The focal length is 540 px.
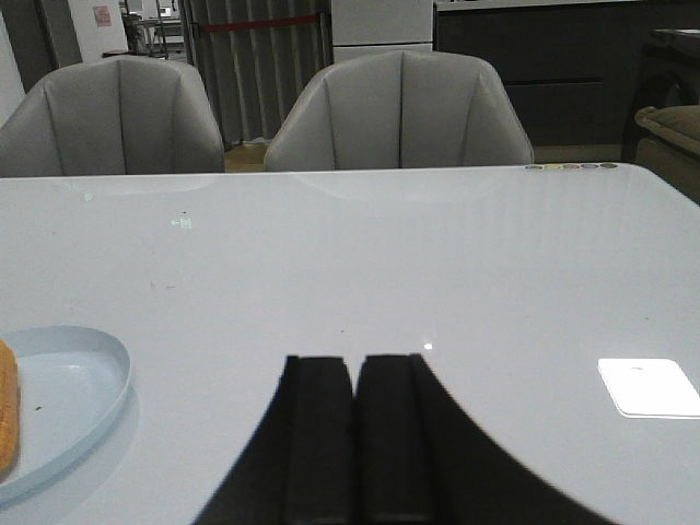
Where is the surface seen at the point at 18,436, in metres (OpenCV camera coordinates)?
(-0.219, 0.124, 0.362)

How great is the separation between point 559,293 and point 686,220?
0.852 feet

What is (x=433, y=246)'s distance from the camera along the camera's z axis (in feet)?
2.004

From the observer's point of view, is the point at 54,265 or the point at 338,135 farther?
the point at 338,135

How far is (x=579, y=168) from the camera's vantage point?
0.838 metres

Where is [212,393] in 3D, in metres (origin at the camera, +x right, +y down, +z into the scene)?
(-0.098, 0.105, 0.397)

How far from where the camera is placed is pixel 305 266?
0.579 m

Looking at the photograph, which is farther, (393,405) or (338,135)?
(338,135)

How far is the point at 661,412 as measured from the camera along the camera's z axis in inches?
14.18

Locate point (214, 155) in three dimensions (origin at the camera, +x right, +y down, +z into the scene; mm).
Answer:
(-264, -189, 1085)

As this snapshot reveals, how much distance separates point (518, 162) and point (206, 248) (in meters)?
0.542

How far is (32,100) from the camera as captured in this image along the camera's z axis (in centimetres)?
114.3

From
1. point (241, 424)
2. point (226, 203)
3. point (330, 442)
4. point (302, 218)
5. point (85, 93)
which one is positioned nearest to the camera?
point (330, 442)

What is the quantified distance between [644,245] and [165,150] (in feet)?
3.111

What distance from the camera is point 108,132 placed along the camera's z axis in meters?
1.199

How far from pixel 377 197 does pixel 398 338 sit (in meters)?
0.353

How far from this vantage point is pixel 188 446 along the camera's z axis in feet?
1.152

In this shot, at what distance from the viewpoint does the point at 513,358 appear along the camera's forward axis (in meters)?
0.419

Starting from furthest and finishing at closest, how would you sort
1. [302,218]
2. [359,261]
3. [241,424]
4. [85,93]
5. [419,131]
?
[85,93] → [419,131] → [302,218] → [359,261] → [241,424]

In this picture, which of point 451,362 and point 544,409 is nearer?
point 544,409

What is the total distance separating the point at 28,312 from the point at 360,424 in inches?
20.61

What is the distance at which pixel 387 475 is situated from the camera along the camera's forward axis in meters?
0.082

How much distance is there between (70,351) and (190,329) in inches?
3.85
